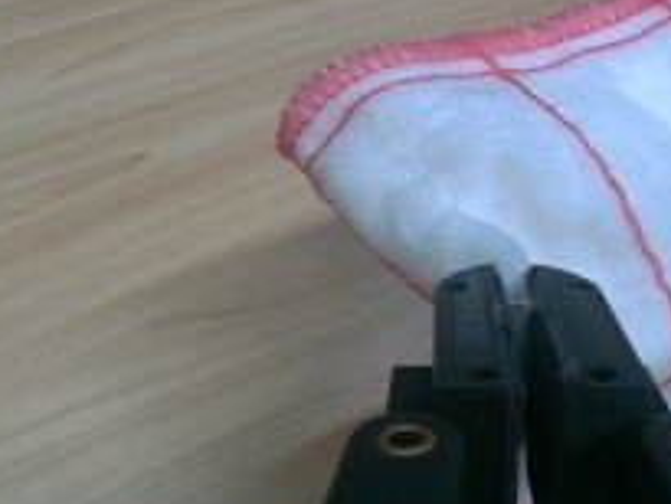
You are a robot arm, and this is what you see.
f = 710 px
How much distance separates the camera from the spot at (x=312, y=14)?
28.2 centimetres.
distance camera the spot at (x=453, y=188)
10.7 centimetres.
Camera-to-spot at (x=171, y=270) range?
20.4 centimetres.
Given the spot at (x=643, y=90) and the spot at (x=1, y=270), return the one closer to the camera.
The spot at (x=643, y=90).
